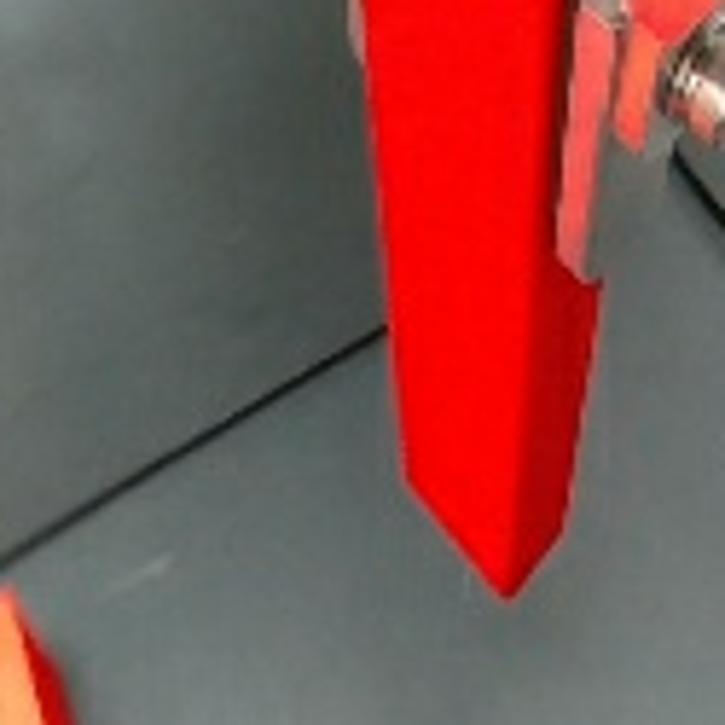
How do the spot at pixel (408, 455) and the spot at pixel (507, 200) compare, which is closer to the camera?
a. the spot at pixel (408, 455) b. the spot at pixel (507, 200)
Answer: b
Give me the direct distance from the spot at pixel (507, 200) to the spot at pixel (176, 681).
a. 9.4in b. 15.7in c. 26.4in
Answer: a
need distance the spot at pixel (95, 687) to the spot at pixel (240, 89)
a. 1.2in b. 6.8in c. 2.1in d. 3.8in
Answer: b
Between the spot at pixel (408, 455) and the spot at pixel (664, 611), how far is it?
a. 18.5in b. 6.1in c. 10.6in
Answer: b
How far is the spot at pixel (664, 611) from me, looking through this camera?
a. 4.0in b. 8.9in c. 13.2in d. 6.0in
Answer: c
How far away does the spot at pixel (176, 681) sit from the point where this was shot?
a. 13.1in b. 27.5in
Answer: a
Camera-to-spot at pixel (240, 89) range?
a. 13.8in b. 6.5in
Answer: a
